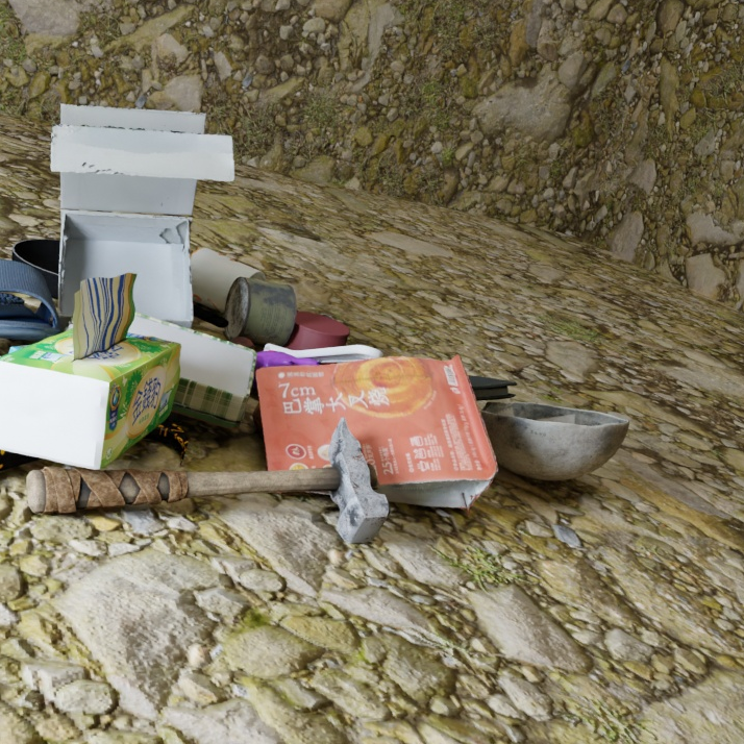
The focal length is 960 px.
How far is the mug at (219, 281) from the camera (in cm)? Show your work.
Edge pixels: (197, 249), (262, 277)
Physical size parallel to the image plane ≈ 10.6 cm
Size in pixels = sqrt((262 - 197)^2 + (277 - 249)^2) = 71 px
Depth = focal length * physical size / size in pixels = 960 * 10.6 / 71 = 143.3 cm
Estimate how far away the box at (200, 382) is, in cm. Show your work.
Edge pixels: (129, 333), (253, 373)
Physical size parallel to the image plane ≈ 13.7 cm
Size in pixels = sqrt((253 - 129)^2 + (373 - 333)^2) = 130 px
Depth = focal length * physical size / size in pixels = 960 * 13.7 / 130 = 101.2 cm
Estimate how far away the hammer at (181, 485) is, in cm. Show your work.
Edge pixels: (27, 474), (389, 508)
Physical size parallel to the image plane ≈ 31.7 cm
Size in pixels = sqrt((389 - 27)^2 + (508 - 474)^2) = 364 px
Depth = focal length * physical size / size in pixels = 960 * 31.7 / 364 = 83.6 cm
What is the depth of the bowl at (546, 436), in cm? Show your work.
Edge pixels: (480, 411), (628, 430)
Physical size parallel to the image plane ≈ 17.4 cm
Size in pixels = sqrt((628 - 480)^2 + (430 - 411)^2) = 149 px
Depth = focal length * physical size / size in pixels = 960 * 17.4 / 149 = 112.1 cm
